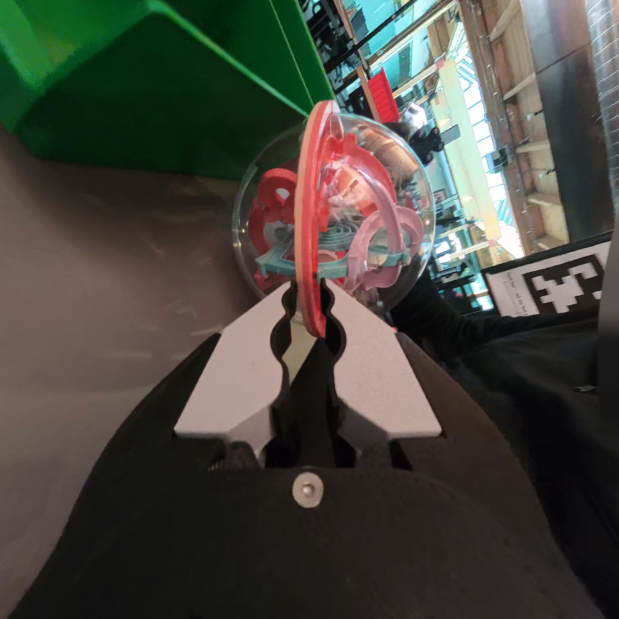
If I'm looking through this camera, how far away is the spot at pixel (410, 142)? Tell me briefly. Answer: Close to 1707 mm.
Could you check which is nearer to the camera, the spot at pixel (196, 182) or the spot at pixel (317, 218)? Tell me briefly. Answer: Should be the spot at pixel (317, 218).
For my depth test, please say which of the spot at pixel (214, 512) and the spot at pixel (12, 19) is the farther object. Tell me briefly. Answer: The spot at pixel (12, 19) is the farther one.
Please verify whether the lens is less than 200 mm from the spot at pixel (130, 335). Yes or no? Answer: yes
